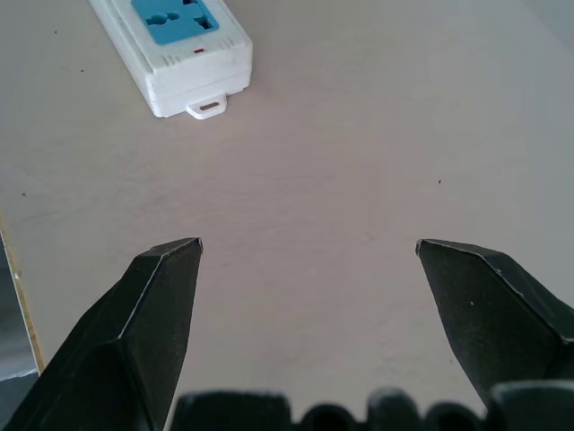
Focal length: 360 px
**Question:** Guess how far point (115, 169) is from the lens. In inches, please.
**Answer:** Roughly 7.2 in.

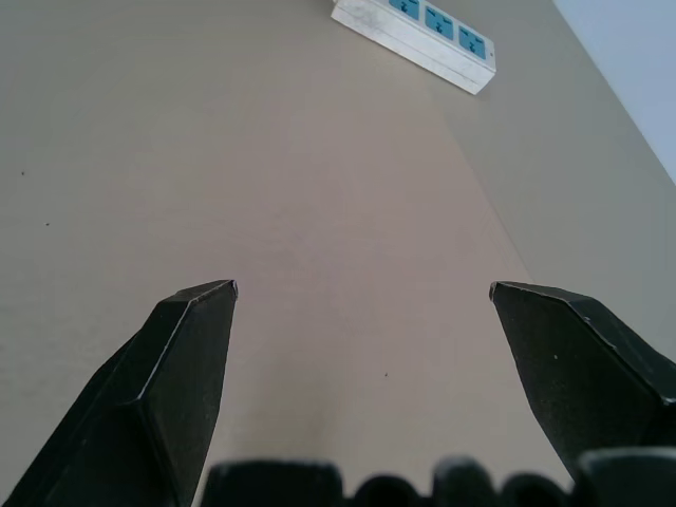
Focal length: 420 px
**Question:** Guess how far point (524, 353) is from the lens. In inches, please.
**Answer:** Roughly 3.5 in.

